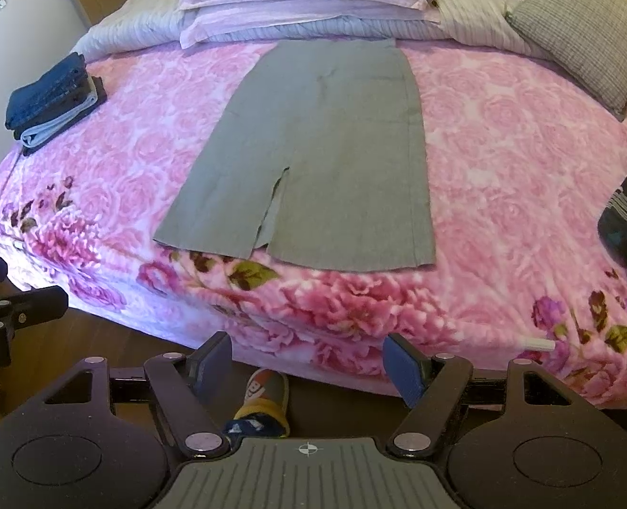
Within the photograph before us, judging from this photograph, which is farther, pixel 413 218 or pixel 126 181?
pixel 126 181

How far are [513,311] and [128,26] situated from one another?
1.383m

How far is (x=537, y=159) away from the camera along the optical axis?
1.950 feet

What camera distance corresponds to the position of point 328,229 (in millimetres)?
556

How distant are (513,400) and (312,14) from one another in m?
1.034

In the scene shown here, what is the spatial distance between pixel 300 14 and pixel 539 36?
0.674 meters

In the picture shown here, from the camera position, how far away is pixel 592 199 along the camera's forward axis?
1.748 ft

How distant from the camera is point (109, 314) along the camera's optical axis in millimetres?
776

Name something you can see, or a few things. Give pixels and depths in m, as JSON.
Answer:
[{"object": "grey skirt", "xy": [323, 163], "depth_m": 0.633}]

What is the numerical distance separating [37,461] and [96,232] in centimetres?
70.0

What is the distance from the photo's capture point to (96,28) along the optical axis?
0.979 meters

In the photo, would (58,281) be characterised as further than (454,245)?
Yes

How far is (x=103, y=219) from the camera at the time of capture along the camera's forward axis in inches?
24.91

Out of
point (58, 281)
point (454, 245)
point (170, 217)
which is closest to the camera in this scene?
point (454, 245)

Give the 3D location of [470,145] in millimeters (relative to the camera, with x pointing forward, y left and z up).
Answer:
(631, -311, 216)

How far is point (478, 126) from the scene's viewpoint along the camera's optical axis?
0.656m

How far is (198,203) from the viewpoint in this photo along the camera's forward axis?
617 mm

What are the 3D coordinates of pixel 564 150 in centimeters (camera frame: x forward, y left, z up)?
(60.1, -53.9, 22.2)
